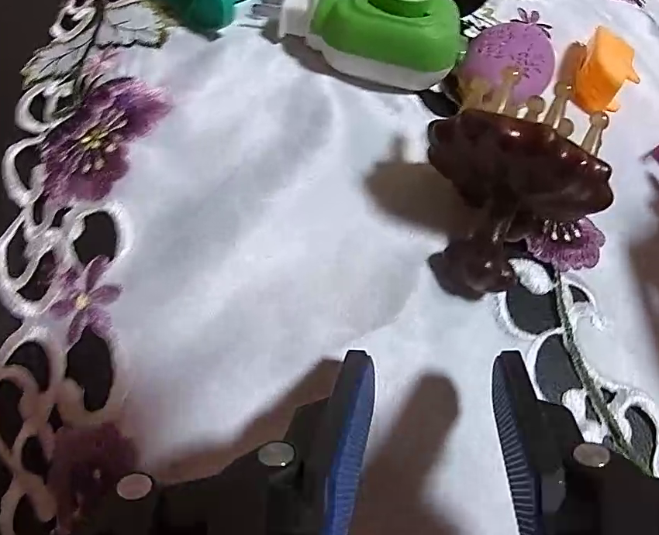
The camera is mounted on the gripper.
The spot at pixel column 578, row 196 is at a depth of 131 mm.
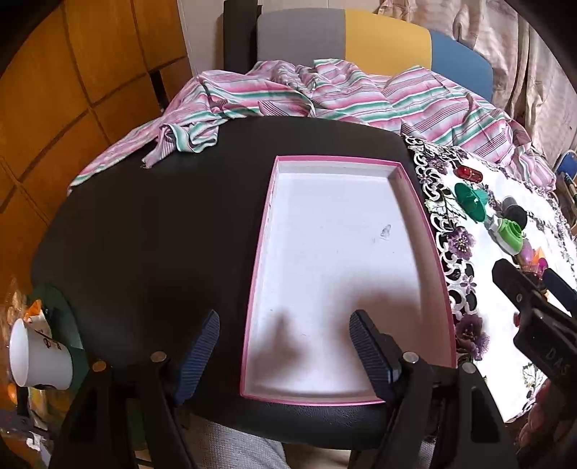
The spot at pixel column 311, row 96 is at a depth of 548 mm.
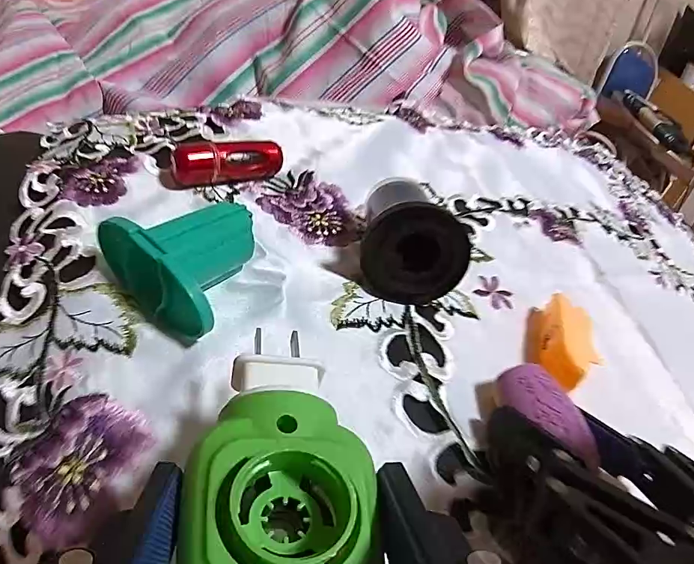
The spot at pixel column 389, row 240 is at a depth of 231 mm.
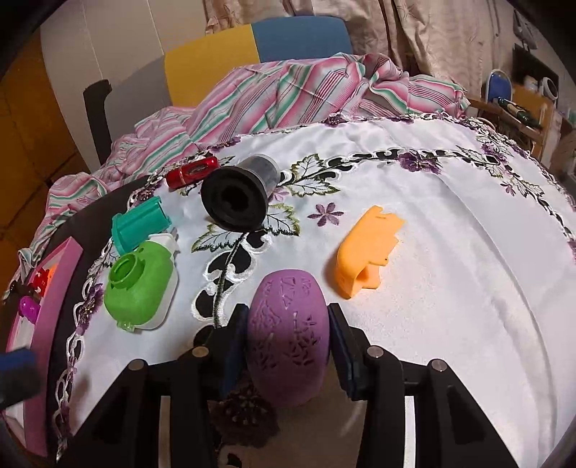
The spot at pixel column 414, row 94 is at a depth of 335 mm.
